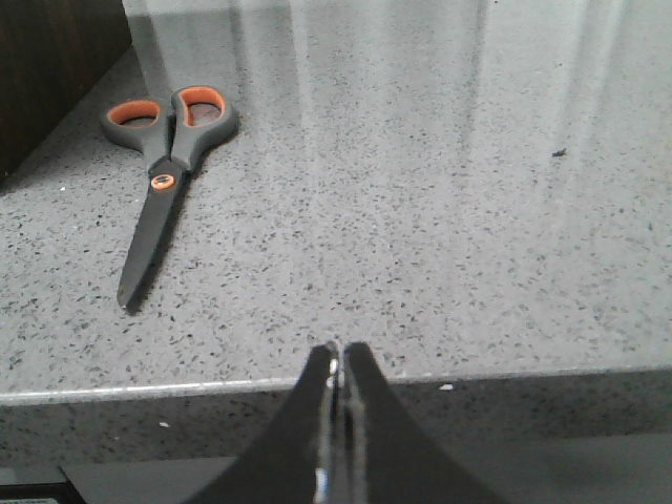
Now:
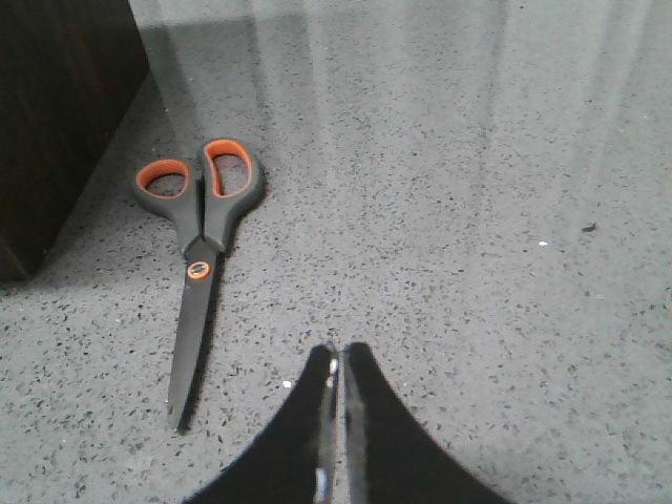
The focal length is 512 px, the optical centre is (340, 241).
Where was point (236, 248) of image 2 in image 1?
[204, 171]
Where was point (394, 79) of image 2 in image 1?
[371, 50]
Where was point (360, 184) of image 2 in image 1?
[334, 124]
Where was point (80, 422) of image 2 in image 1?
[23, 307]
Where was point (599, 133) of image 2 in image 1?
[569, 87]
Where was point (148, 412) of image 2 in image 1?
[98, 298]
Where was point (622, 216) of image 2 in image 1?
[591, 145]
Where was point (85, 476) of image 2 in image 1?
[22, 351]
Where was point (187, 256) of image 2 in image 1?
[152, 173]
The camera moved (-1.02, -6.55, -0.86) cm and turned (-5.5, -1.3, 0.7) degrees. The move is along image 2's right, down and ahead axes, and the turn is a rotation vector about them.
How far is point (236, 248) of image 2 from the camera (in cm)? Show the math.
In image 1: (204, 171)
Lens distortion: small
Corrected for the turn = (204, 171) rotated by (5.5, 1.3, -0.7) degrees = (213, 122)
Shift in y = 122 − 248 = -126 px
Pixels from centre = 122 − 241 = -119 px
Depth = (focal length × move down − pixels from centre × move ahead) / shift = (512 × (-6.55) − (-119) × (-0.86)) / (-126) = (-3353.6 − 102.34) / (-126) = -3455.94 / (-126) = 27.4 cm
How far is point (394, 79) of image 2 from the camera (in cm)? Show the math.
In image 1: (371, 50)
Lens distortion: small
Corrected for the turn = (371, 50) rotated by (5.5, 1.3, -0.7) degrees = (381, -9)
Shift in y = -9 − 79 = -88 px
Pixels from centre = -9 − 241 = -250 px
Depth = (focal length × move down − pixels from centre × move ahead) / shift = (512 × (-6.55) − (-250) × (-0.86)) / (-88) = (-3353.6 − 215) / (-88) = -3568.6 / (-88) = 40.6 cm
